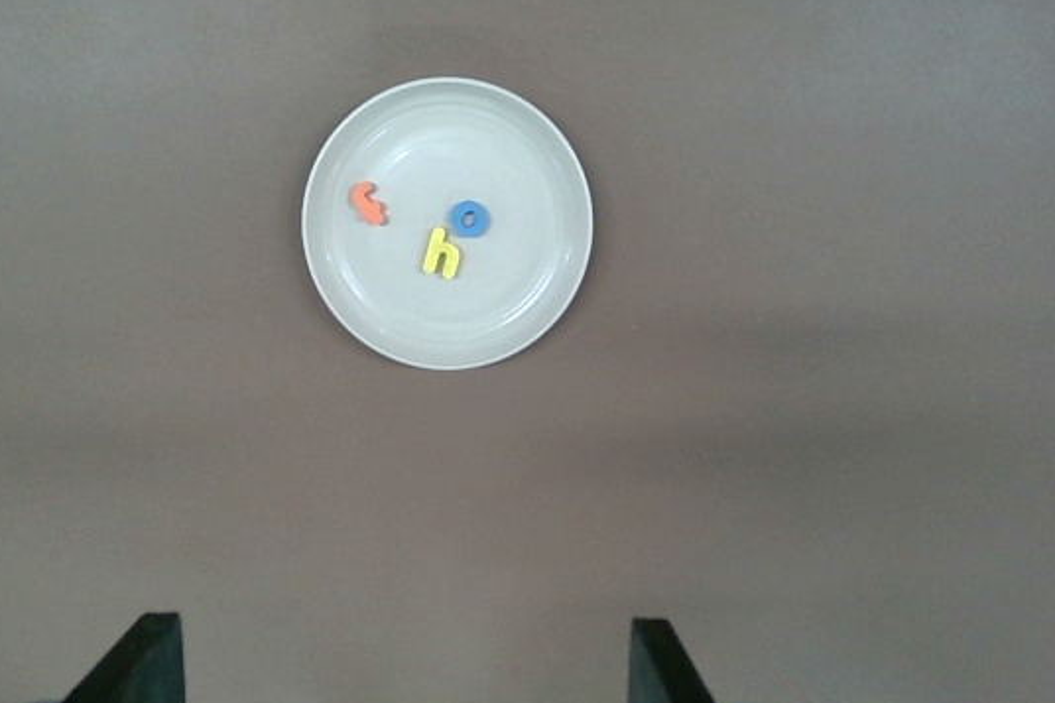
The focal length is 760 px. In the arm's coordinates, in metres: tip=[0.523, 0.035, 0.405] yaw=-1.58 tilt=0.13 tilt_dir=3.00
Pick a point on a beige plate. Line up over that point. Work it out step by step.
Beige plate: at (498, 318)
Where the gripper would land: (452, 303)
Error right in the picture ≈ 0.034 m
Error up in the picture ≈ -0.011 m
Picture right, in the arm's axes = (cos(yaw), sin(yaw)) = (cos(-1.58), sin(-1.58)) = (-0.009, -1.000)
Picture up, in the arm's axes = (-sin(yaw), cos(yaw)) = (1.000, -0.009)
Move = error right × picture right + error up × picture up = 0.034 × (-0.009, -1.000) + (-0.011) × (1.000, -0.009) = (-0.011, -0.034) m
New position = tip + move = (0.523, 0.035) + (-0.011, -0.034) = (0.512, 0.001) m
Length of the move = √((-0.011)² + (-0.034)²) = 0.036 m
Already lined up (within 0.02 m)? 0.036 ≥ 0.02, so no
